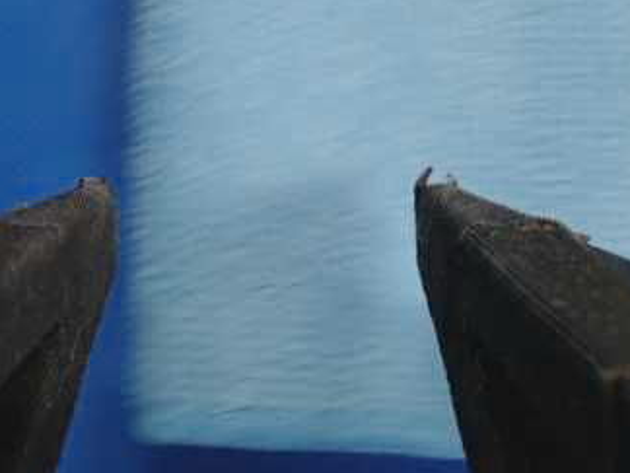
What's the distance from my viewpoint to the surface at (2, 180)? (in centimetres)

19.3 cm

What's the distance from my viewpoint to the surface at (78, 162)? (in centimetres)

19.3 cm

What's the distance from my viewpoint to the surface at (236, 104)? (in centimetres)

18.6 cm

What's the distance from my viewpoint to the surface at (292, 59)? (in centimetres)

18.6 cm

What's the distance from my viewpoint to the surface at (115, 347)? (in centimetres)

18.7 cm

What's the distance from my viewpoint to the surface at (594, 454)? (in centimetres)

10.0 cm

